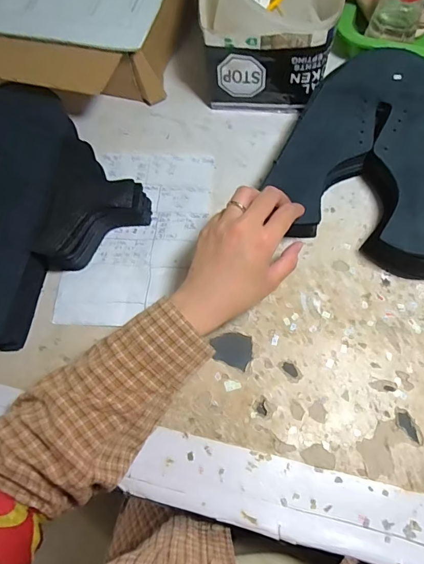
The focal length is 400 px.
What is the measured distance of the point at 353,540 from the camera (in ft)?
1.009

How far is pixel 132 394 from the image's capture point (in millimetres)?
320

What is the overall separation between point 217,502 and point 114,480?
8.6 cm

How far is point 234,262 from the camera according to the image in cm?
32.6

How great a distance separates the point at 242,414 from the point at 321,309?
0.420 feet

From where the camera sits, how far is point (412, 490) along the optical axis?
0.319 metres

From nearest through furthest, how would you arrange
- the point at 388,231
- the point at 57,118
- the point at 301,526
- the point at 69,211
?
the point at 301,526, the point at 388,231, the point at 69,211, the point at 57,118

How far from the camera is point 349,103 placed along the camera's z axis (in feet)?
1.409

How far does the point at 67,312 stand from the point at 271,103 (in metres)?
0.336

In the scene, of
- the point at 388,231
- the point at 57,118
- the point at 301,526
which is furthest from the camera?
the point at 57,118

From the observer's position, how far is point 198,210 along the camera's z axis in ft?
1.475

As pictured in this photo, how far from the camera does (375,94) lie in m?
0.431

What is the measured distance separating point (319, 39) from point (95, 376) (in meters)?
0.388

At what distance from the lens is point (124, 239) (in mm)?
444

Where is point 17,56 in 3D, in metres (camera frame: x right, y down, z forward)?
(-0.214, -0.249, 0.476)

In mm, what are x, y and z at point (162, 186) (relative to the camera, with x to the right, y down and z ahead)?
(-55, -107, 467)

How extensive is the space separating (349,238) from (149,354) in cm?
24.4

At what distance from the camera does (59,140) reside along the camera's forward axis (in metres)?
0.454

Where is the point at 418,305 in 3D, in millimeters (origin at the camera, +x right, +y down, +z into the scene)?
(204, 24, 384)

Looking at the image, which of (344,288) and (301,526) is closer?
(301,526)

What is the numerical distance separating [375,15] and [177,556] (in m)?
0.597

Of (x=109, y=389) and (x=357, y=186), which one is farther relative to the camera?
(x=357, y=186)

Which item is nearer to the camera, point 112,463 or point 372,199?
point 112,463
